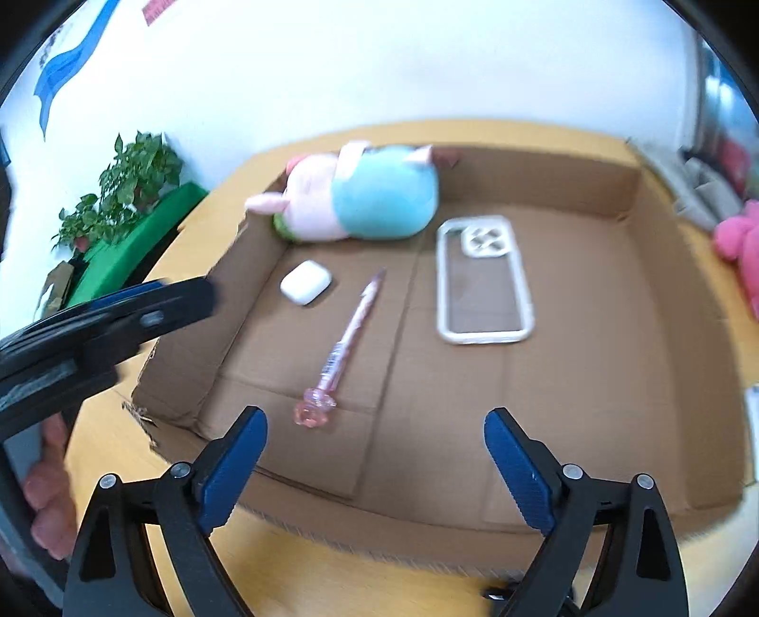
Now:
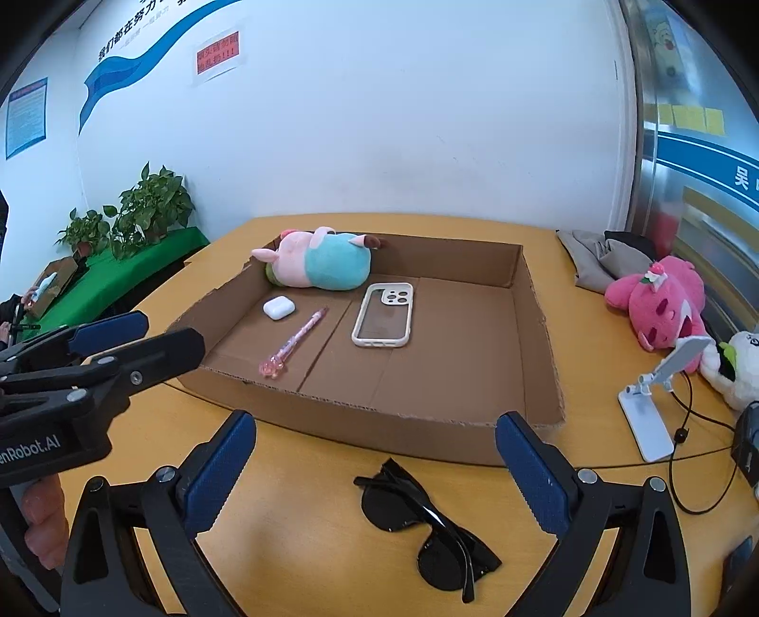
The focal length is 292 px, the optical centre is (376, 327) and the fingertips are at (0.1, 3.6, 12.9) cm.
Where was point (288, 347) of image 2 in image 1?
[335, 364]
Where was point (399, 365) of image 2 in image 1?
[526, 380]
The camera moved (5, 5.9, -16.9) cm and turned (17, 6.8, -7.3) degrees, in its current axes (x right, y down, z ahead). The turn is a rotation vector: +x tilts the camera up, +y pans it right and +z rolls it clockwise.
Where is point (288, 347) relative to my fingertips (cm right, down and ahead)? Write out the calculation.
In image 1: (335, 364)
Lens distortion: small
Without the rotation = (335, 364) rotated by (-17, -6.8, 7.3) degrees = (283, 452)
Disparity in y = 452 - 347 = 105 px
Pixels from centre = 452 - 327 = 125 px
Depth = (focal length · move down - pixels from centre · move ahead) / disparity = (292 · 5.9 - 125 · (-16.9)) / 105 = (1722.8 - (-2112.5)) / 105 = 3835.3 / 105 = 36.5 cm
Right of the camera ≈ -11.4 cm
Down from the camera ≈ 2.5 cm
Offset = (right, down, depth) - fingertips = (-11.4, 2.5, 36.5) - (0.1, 3.6, 12.9) = (-11.5, -1.1, 23.6) cm
Between the fingers? no
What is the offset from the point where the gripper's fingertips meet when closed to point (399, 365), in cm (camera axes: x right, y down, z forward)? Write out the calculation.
In image 1: (526, 380)
Lens distortion: large, but it mostly cancels out here
Without the rotation = (526, 380) rotated by (-17, -6.8, 7.3) degrees = (485, 490)
Disparity in y = 490 - 365 = 125 px
Pixels from centre = 490 - 327 = 163 px
Depth = (focal length · move down - pixels from centre · move ahead) / disparity = (292 · 5.9 - 163 · (-16.9)) / 125 = (1722.8 - (-2754.7)) / 125 = 4477.5 / 125 = 35.8 cm
Right of the camera = (x - centre x) · depth / focal length = (399 - 376) · 35.8 / 292 = 2.8 cm
Down from the camera = (y - centre y) · depth / focal length = (365 - 327) · 35.8 / 292 = 4.7 cm
Offset = (right, down, depth) - fingertips = (2.8, 4.7, 35.8) - (0.1, 3.6, 12.9) = (2.7, 1.1, 22.9) cm
Between the fingers? no
